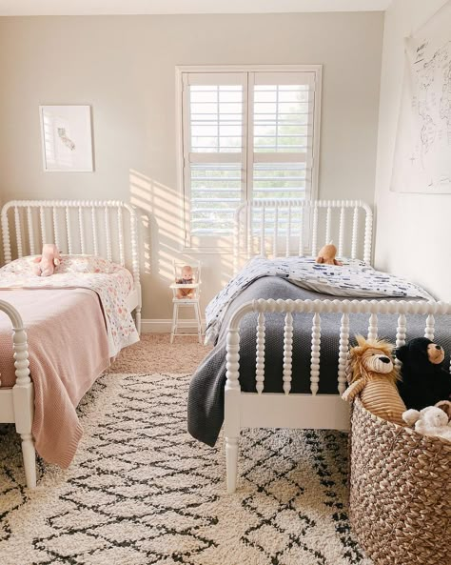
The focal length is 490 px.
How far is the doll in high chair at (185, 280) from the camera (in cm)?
379.1
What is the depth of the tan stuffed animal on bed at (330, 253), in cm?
315.6
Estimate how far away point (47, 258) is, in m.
3.504
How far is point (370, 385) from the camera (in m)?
1.604
